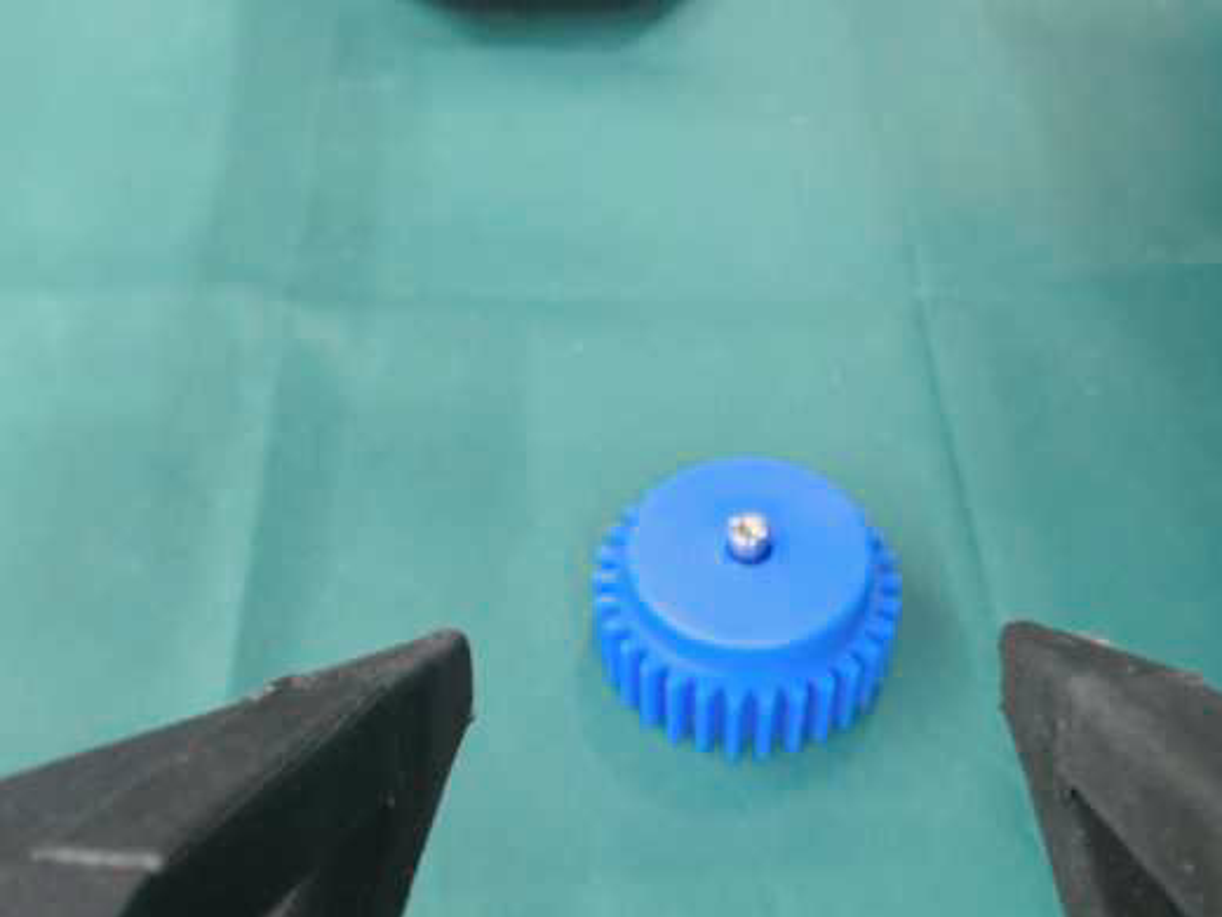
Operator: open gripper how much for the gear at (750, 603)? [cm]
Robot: About 8.8 cm.
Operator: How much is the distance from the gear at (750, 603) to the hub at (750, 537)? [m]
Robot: About 0.020 m.
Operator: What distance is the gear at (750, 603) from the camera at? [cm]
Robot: About 42.2 cm.
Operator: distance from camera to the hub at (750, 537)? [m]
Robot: About 0.430 m.
